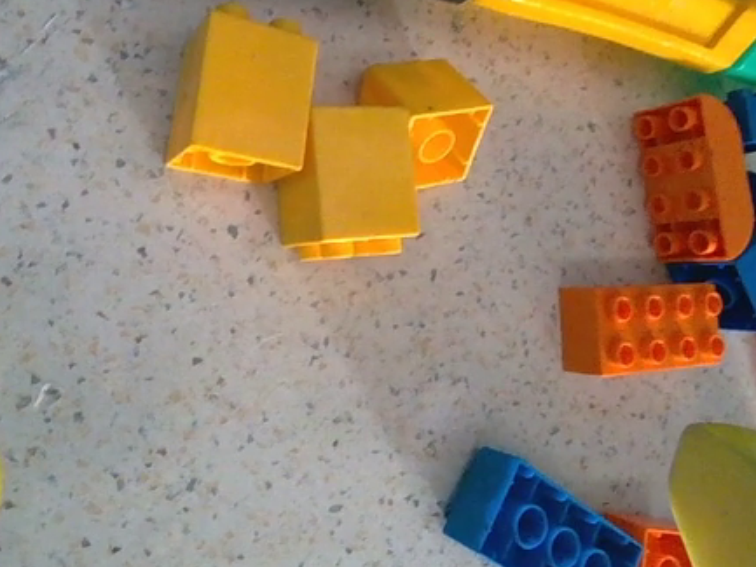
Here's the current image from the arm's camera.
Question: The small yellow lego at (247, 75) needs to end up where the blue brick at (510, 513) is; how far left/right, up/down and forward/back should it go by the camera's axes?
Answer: 79 millimetres to the right, 132 millimetres down, 32 millimetres forward

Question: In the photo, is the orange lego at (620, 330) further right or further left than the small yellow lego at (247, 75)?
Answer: Right

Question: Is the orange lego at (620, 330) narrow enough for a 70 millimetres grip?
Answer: Yep

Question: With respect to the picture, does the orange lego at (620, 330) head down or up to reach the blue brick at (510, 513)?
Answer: Down

